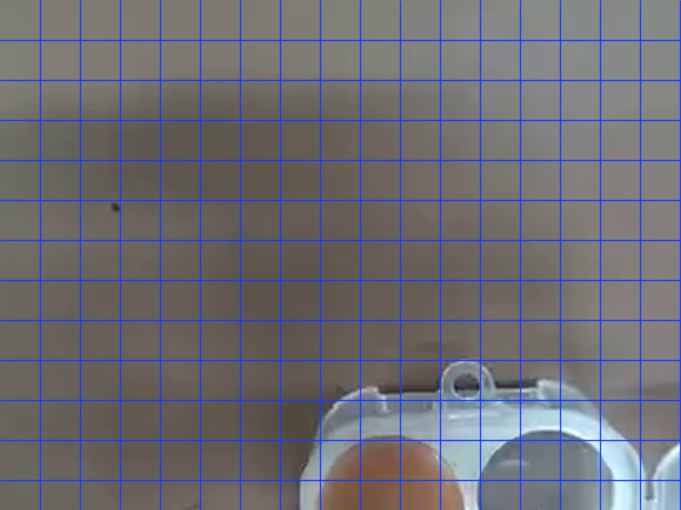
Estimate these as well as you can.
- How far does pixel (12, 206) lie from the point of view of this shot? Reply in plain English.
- The distance between the lens and pixel (12, 206) is 23.4 cm.
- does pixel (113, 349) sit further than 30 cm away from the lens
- No.
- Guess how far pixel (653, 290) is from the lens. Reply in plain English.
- In camera coordinates, pixel (653, 290) has a depth of 22.7 cm.
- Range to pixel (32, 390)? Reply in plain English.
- Along the camera's viewing axis, pixel (32, 390) is 24.6 cm out.
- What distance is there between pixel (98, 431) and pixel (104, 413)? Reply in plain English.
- The straight-line distance between pixel (98, 431) and pixel (104, 413) is 0.8 cm.
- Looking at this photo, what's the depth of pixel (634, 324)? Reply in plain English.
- The picture puts pixel (634, 324) at a depth of 22.9 cm.
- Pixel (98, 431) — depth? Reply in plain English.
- The range from the camera to pixel (98, 431) is 24.8 cm.
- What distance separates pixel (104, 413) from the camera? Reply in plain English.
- The depth of pixel (104, 413) is 24.6 cm.
